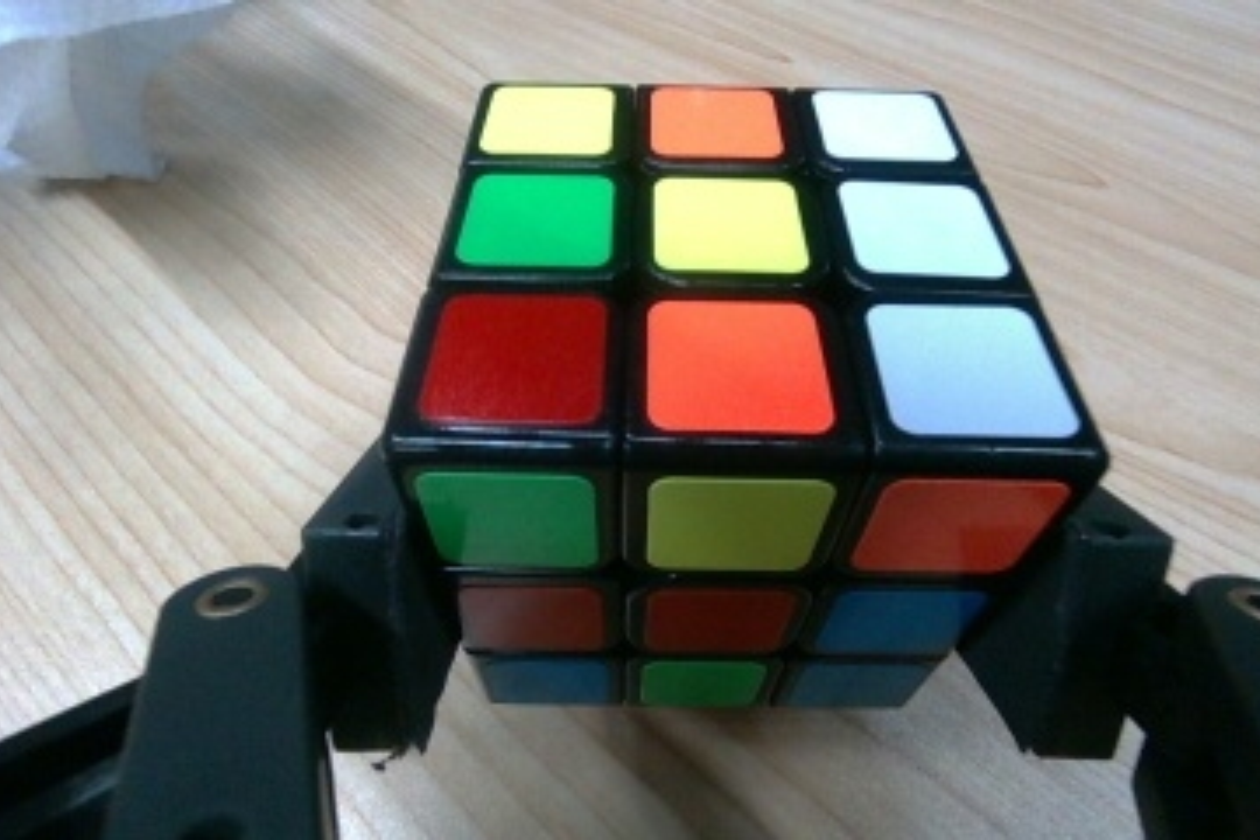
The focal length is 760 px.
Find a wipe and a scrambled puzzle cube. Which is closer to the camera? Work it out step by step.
Wipe: pixel (19, 75), depth ≈ 16.3 cm
Scrambled puzzle cube: pixel (747, 446), depth ≈ 6.0 cm
Depths: 6.0 < 16.3
Closer: scrambled puzzle cube
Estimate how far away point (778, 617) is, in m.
0.079
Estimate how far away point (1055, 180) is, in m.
0.199
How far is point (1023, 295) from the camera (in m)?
0.070
